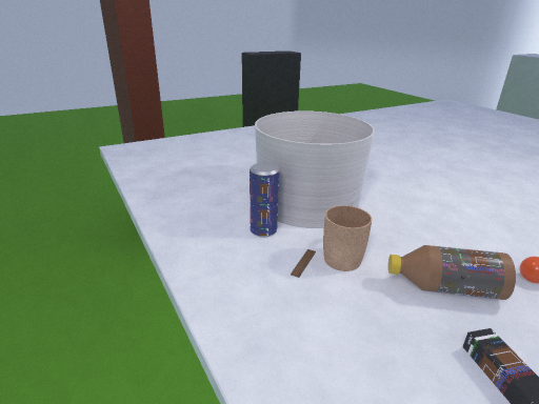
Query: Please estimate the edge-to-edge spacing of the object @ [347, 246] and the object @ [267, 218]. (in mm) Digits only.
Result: 101
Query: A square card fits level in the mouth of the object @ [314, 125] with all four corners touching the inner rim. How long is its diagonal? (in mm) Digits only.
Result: 233
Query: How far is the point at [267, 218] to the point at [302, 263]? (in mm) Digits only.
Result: 108
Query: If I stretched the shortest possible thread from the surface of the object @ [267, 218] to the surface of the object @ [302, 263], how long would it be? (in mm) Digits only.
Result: 76
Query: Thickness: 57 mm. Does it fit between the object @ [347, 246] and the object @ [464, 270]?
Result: No
